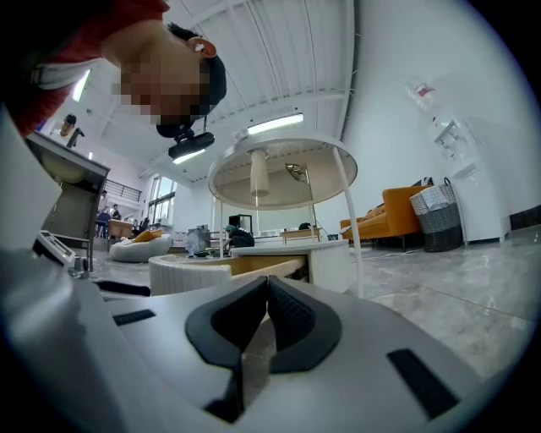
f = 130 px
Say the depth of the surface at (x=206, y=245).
365.3cm.
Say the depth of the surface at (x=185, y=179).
421.6cm.
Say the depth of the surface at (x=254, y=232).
379.7cm.
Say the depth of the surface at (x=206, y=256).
219.2cm.
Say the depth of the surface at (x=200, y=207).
430.8cm.
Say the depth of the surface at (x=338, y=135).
267.2cm.
